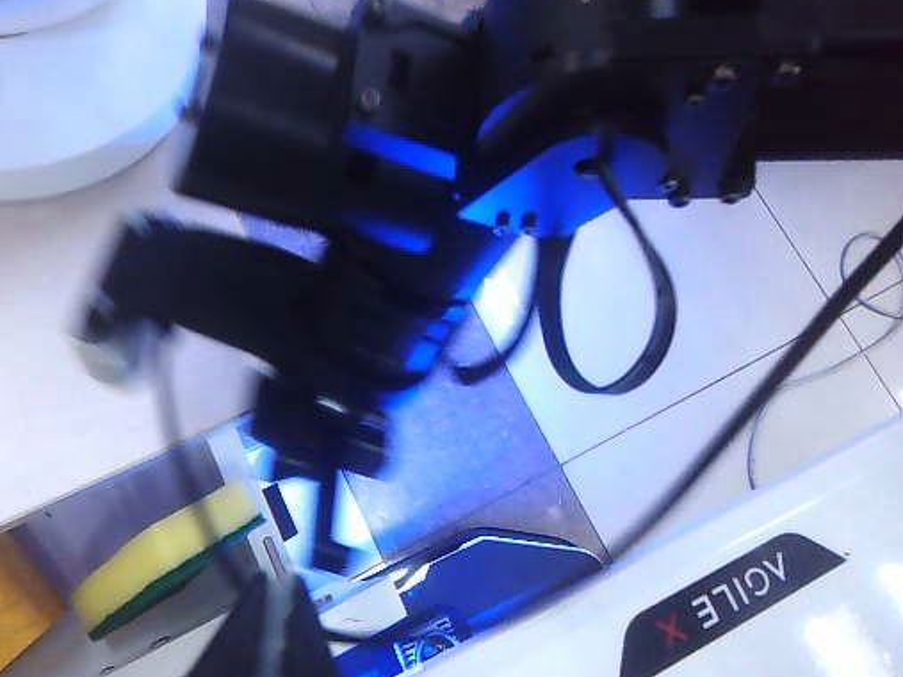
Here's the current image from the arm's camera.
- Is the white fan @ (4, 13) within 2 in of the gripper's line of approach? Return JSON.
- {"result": false}
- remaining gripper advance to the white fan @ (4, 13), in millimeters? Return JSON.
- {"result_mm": 226}
